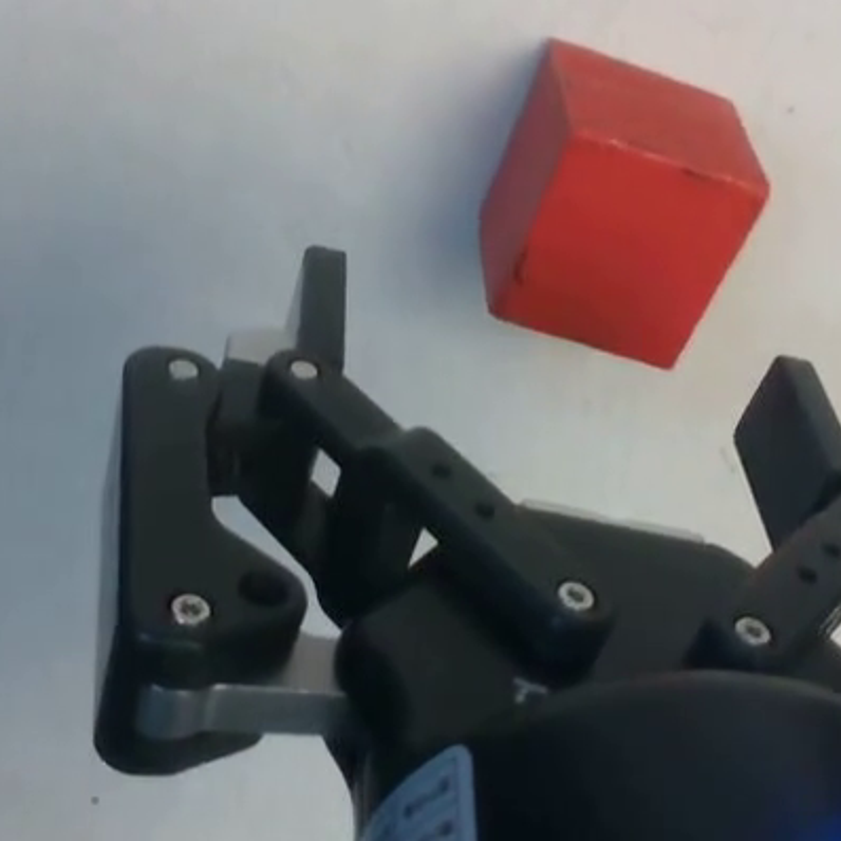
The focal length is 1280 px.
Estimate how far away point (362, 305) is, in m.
0.36
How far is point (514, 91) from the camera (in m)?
0.32
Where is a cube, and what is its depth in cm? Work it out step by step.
Position in the image: (624, 201)
Edges: (570, 339), (673, 80)
Span in the image = sqrt((673 - 570)**2 + (339 - 80)**2) = 279 px
True span ~ 6.8 cm
Depth = focal length * true span / span in the image = 1280 * 6.8 / 279 = 31.2 cm
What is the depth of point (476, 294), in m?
0.36
